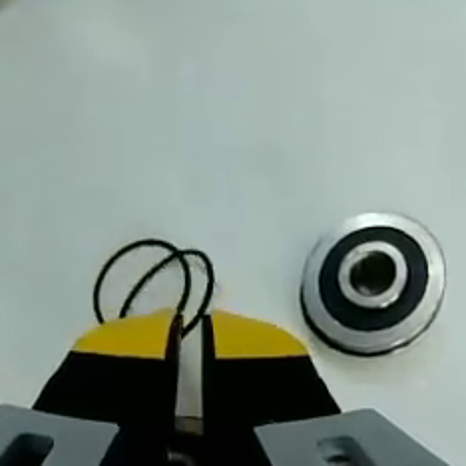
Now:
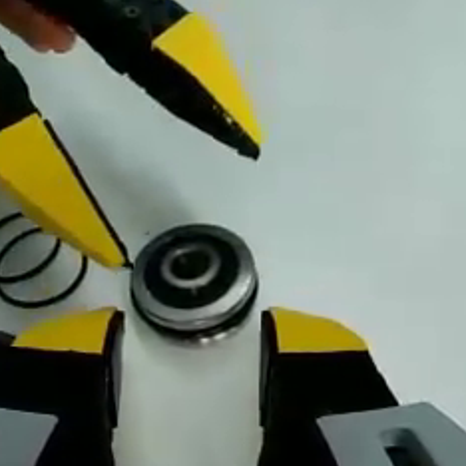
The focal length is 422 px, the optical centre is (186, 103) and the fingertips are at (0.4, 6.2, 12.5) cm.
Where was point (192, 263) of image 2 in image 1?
[373, 273]
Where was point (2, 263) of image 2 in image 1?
[134, 304]
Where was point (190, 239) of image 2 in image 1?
[363, 244]
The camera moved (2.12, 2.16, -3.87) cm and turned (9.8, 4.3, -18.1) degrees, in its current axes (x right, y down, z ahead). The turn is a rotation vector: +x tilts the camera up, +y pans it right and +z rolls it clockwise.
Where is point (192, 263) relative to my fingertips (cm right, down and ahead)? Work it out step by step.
In image 1: (373, 273)
Lens distortion: too large to triangulate
Depth by eye ≈ 13.1 cm
Right of the camera ≈ 0.2 cm
Down from the camera ≈ 5.2 cm
Offset = (right, down, depth) − fingertips = (0.2, 5.2, 13.1) − (0.4, 6.2, 12.5) = (-0.2, -1.0, 0.6) cm
Between the fingers? maybe
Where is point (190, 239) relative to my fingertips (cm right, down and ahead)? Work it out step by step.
In image 1: (363, 244)
Lens distortion: too large to triangulate
Depth by eye ≈ 14.0 cm
Right of the camera ≈ 0.1 cm
Down from the camera ≈ 4.7 cm
Offset = (right, down, depth) − fingertips = (0.1, 4.7, 14.0) − (0.4, 6.2, 12.5) = (-0.3, -1.5, 1.5) cm
Between the fingers? maybe
